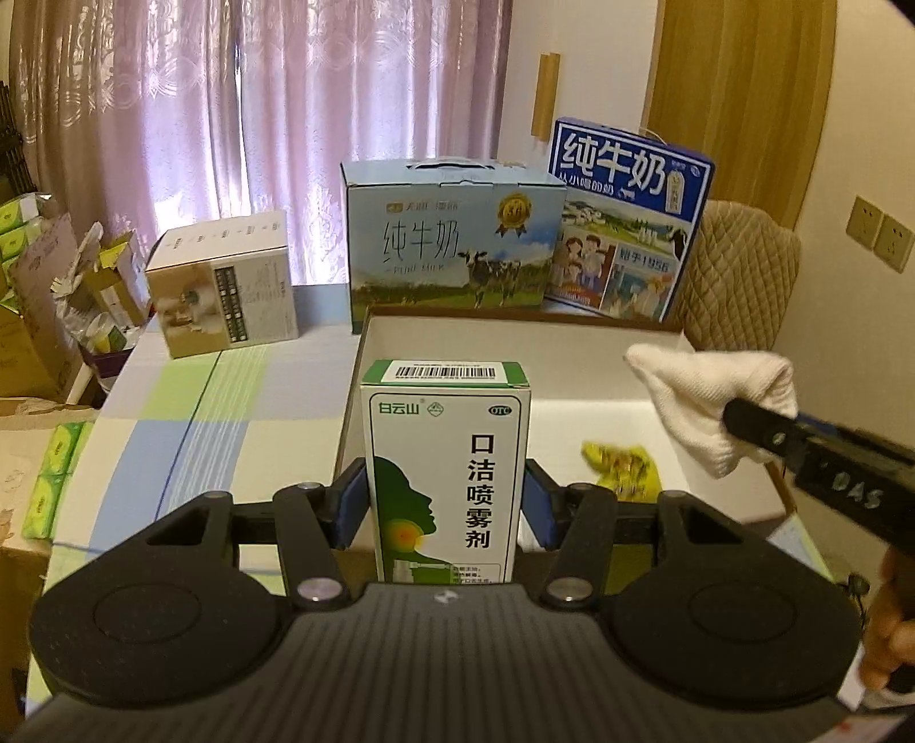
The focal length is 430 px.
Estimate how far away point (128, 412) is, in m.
0.40
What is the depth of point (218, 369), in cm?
47.7
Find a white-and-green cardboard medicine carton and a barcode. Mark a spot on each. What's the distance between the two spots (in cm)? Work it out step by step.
White-and-green cardboard medicine carton: pixel (446, 427), depth ≈ 12.8 cm
Barcode: pixel (405, 372), depth ≈ 13.5 cm
Gap across the image ≈ 2.1 cm
Depth gap = 13.5 - 12.8 = 0.7 cm
Total distance = √(gap across the image² + depth gap²) = √(2.1² + 0.7²) = 2.2 cm
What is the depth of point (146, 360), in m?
0.47
